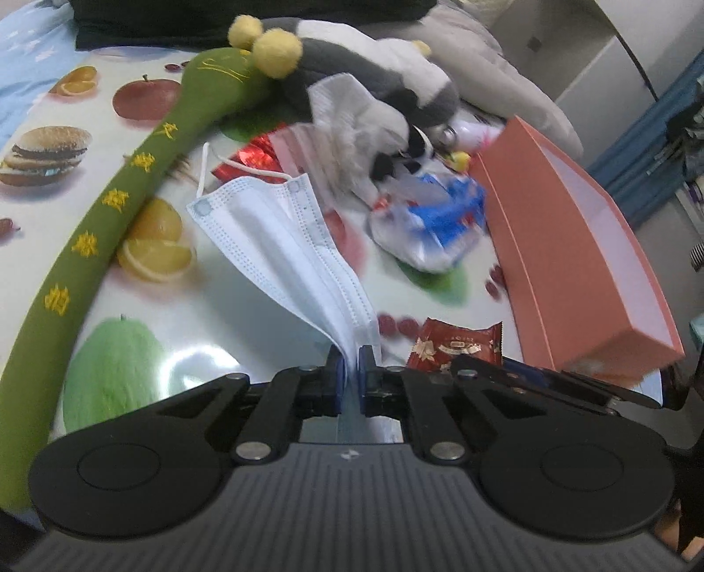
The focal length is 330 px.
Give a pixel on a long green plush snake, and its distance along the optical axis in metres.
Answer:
(123,194), 0.169 metres

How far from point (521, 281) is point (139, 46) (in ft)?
1.892

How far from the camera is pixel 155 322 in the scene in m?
0.169

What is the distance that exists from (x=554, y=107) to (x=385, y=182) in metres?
1.042

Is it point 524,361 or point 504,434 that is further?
point 524,361

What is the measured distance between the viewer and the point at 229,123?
0.953ft

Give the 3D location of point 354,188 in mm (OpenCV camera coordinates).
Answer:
(3, -83, 302)

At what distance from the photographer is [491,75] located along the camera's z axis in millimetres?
578

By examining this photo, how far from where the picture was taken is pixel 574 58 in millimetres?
1300

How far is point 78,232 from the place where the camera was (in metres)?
0.143

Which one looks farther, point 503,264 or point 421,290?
point 503,264

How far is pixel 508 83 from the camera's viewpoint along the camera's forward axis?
610 millimetres

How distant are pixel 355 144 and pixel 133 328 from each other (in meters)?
0.229

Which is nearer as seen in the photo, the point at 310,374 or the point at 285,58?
the point at 310,374

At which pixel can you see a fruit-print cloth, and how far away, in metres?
(132, 352), 0.153 metres

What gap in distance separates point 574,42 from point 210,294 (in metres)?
2.322

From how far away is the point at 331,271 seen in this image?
0.167m

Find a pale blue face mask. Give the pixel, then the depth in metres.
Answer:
(282, 238), 0.150 metres

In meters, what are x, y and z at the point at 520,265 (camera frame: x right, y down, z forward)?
(0.189, -0.013, 0.334)

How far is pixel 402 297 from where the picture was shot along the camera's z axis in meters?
0.268
